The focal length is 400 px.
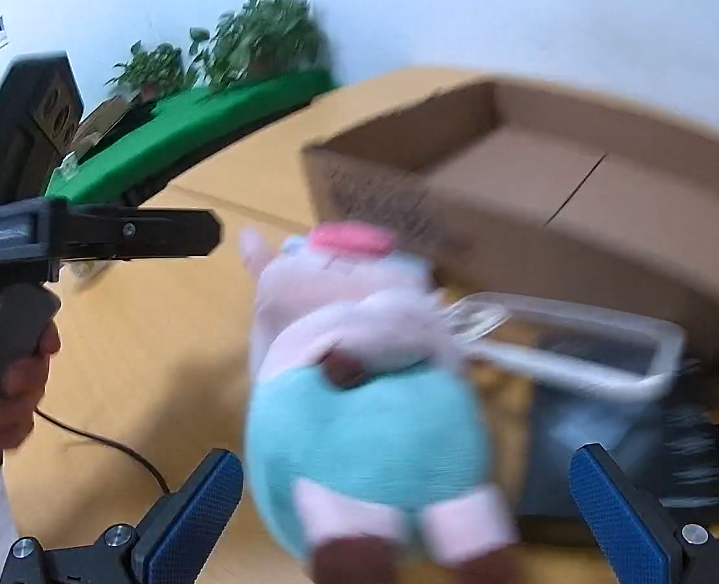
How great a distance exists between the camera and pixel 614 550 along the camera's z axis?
0.215ft

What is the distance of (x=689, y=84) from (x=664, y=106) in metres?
0.086

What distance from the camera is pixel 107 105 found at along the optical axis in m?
1.265

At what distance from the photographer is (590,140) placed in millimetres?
413

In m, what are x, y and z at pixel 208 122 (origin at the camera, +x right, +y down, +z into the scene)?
(-0.445, -0.492, 1.027)

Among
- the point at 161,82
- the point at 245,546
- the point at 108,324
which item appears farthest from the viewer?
the point at 161,82

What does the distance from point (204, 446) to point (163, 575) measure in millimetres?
203

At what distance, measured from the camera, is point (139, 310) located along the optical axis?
38.1 cm

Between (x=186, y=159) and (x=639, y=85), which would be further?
(x=186, y=159)

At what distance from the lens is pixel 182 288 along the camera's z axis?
0.391 metres

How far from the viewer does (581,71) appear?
706mm

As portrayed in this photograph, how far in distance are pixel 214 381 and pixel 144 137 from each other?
1.096 meters

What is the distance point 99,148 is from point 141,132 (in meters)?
0.212

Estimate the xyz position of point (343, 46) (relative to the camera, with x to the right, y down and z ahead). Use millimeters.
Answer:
(-77, -820, 1154)

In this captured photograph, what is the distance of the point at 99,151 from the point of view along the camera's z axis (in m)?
1.174

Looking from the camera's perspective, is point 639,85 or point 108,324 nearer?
point 108,324

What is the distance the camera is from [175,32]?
1.654 m
